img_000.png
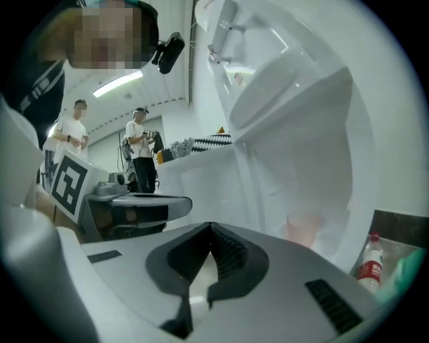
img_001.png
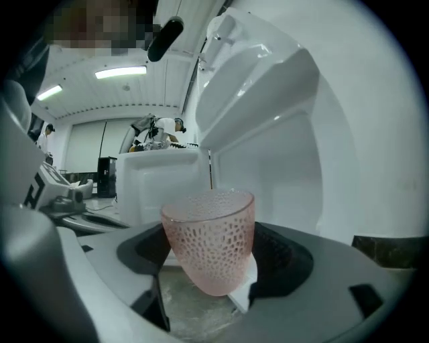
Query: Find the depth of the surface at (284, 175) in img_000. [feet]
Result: The depth is 0.9 feet.
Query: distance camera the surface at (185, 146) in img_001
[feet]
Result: I'd estimate 1.9 feet.
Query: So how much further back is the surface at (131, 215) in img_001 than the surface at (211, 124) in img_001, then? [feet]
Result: By about 0.2 feet.
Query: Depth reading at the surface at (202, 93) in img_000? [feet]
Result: That's 4.9 feet.
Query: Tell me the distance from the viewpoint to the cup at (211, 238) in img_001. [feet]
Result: Maybe 0.2 feet.
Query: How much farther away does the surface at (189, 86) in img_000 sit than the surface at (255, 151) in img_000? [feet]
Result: The surface at (189, 86) in img_000 is 6.2 feet farther back.
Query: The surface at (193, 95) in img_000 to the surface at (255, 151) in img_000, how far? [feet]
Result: About 9.2 feet, straight-line.
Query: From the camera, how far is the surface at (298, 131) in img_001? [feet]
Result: About 0.3 feet.
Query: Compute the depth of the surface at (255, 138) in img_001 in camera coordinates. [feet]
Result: About 0.5 feet.
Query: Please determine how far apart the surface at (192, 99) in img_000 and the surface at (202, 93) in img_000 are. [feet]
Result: That's roughly 4.0 feet.
